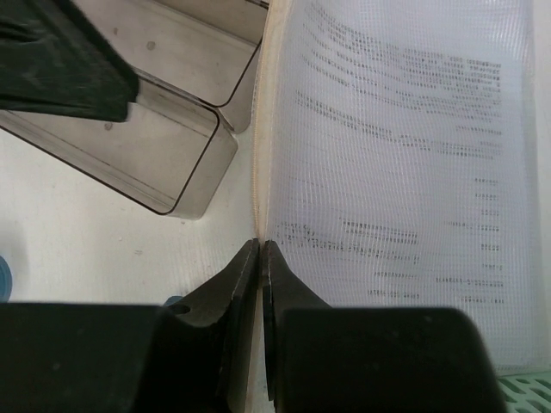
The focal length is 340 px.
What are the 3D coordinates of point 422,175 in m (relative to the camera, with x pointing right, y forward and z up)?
(0.105, 0.241, 0.025)

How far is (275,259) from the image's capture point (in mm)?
118

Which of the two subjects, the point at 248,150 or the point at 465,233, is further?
the point at 248,150

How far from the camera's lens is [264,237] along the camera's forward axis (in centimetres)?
14.5

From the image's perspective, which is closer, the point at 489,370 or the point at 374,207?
the point at 489,370

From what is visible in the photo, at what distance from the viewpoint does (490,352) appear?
23.0cm

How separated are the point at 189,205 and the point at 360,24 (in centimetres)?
17.9

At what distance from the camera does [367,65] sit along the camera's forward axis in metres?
0.241

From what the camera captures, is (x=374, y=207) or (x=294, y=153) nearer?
(x=294, y=153)

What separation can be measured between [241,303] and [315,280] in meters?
0.121

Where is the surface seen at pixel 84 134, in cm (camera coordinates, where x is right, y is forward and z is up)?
(-16.9, 29.5, 6.8)

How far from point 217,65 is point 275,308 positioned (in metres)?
0.263

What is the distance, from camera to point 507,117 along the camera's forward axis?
0.257 m

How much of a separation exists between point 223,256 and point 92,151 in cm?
14.9

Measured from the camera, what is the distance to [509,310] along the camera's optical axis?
0.236m

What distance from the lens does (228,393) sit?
0.217 ft

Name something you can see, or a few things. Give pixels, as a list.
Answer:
- mesh document pouch (396, 156)

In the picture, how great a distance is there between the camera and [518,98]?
0.847 ft
